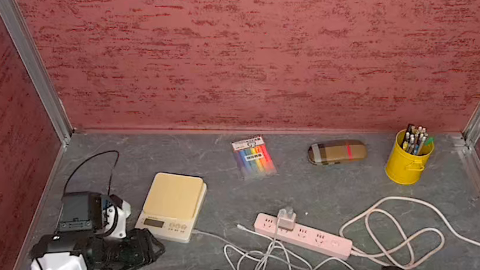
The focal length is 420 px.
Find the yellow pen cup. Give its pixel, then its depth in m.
(404, 167), 1.071 m
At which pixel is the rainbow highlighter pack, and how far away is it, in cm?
(254, 157), 115.1 cm
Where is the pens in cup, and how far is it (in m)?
(415, 139), 0.992 m
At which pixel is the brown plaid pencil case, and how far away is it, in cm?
(339, 150), 117.7 cm
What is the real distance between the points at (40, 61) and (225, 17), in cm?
48.7
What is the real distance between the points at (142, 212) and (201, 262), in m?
0.197
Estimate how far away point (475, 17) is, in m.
0.985
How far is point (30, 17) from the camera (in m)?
0.990
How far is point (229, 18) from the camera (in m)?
0.979
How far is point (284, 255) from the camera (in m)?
0.943
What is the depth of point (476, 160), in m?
1.240
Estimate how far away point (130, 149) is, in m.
1.202
